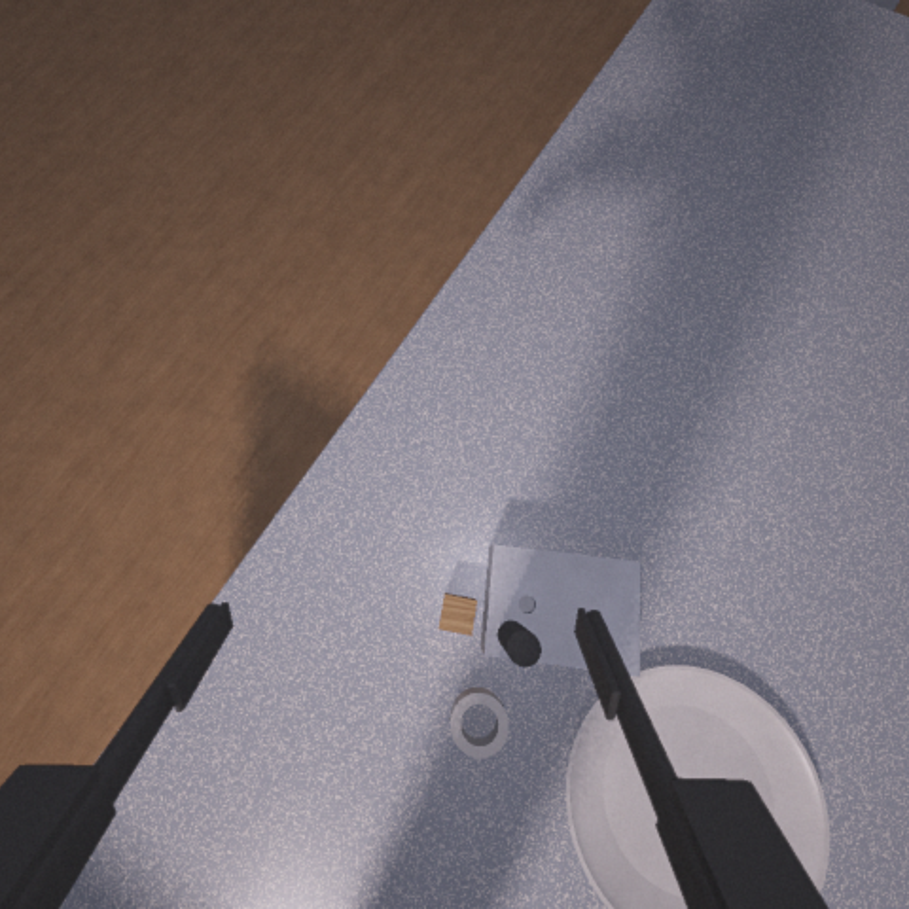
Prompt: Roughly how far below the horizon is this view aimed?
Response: 76 degrees

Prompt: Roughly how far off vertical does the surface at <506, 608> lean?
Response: 90 degrees

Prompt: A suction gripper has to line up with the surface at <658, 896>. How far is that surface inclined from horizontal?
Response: 14 degrees

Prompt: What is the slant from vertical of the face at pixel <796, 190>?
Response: 90 degrees

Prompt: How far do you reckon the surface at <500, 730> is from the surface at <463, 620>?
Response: 94 millimeters

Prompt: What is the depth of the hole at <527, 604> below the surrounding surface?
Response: 9 millimeters

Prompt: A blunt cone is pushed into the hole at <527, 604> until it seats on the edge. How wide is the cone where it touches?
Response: 15 millimeters

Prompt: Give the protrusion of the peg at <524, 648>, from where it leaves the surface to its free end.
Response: 60 millimeters

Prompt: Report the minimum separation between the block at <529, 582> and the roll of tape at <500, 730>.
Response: 34 millimeters

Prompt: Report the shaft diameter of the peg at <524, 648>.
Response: 24 millimeters

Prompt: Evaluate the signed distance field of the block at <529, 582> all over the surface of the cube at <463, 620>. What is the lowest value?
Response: 9 millimeters

